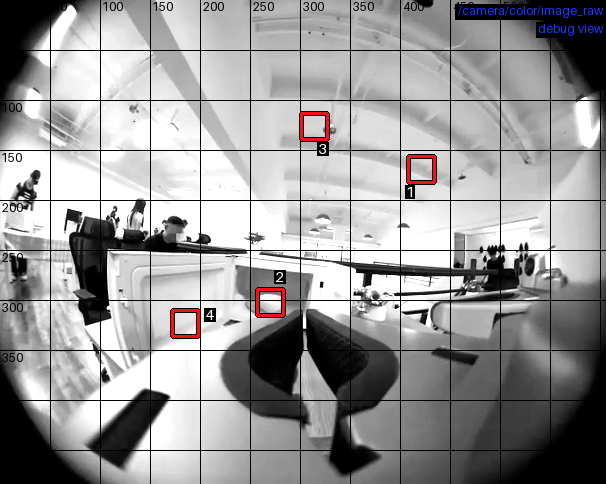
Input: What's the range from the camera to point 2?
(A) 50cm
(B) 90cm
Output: A
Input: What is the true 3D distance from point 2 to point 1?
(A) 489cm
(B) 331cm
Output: A
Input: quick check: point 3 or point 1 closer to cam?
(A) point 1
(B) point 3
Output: B
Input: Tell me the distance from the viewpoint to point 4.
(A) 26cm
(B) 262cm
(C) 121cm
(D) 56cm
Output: A
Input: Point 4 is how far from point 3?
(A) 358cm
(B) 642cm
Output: A
